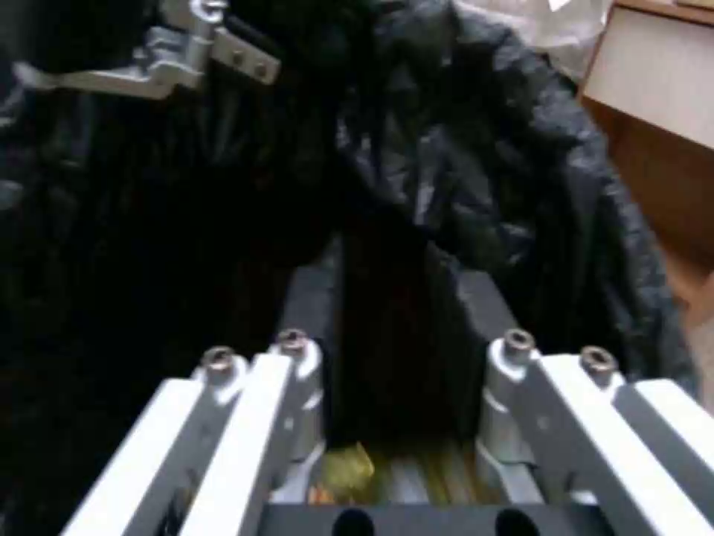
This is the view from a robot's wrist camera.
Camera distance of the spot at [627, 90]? 31.6 in.
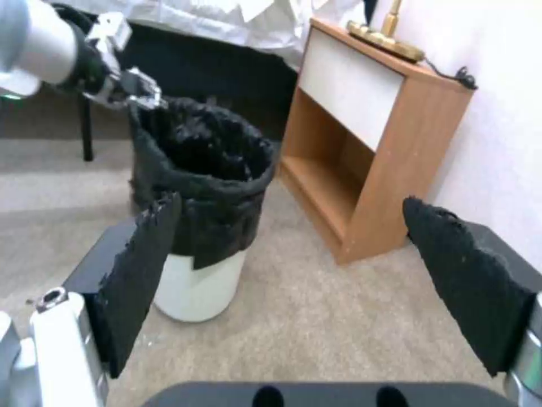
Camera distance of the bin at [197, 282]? 19.8 in.
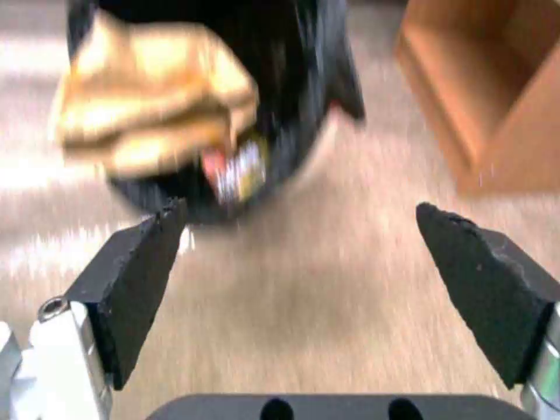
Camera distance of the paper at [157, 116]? 10.2 in.
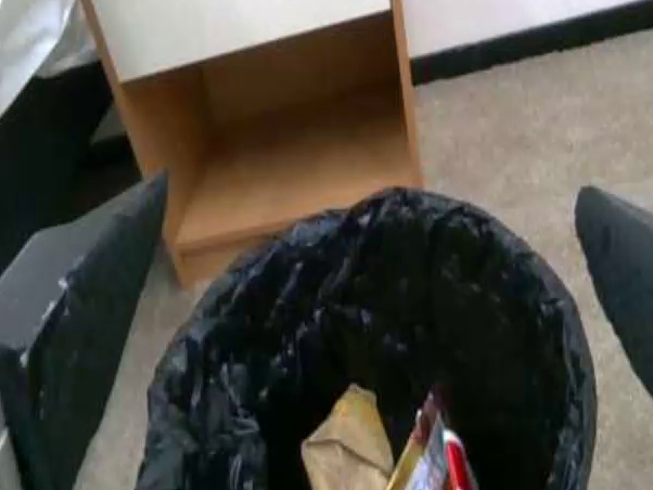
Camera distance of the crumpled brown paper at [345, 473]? 16.5 in.
